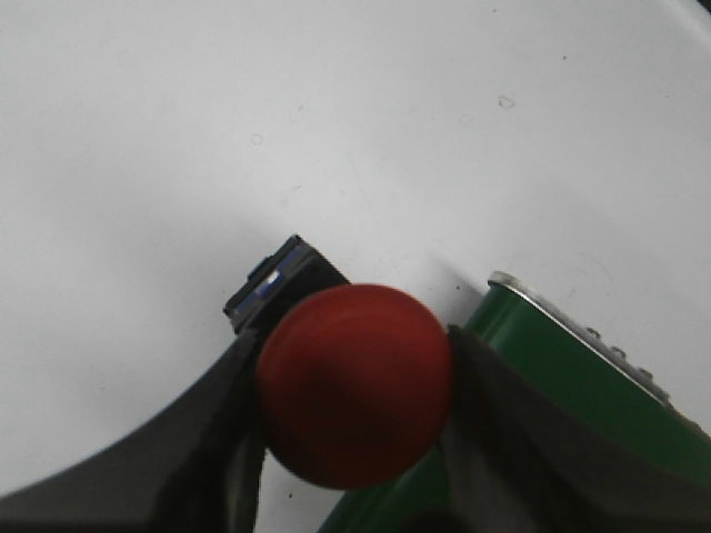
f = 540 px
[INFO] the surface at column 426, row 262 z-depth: 27.4 cm.
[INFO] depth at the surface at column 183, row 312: 25.3 cm.
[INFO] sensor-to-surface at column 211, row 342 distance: 25.5 cm.
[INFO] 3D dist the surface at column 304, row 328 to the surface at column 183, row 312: 16.5 cm.
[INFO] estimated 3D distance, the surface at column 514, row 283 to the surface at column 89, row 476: 17.0 cm.
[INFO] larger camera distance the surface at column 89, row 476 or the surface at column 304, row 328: The surface at column 304, row 328.
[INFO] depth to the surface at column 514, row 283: 20.8 cm.
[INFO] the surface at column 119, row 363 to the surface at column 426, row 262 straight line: 15.1 cm.
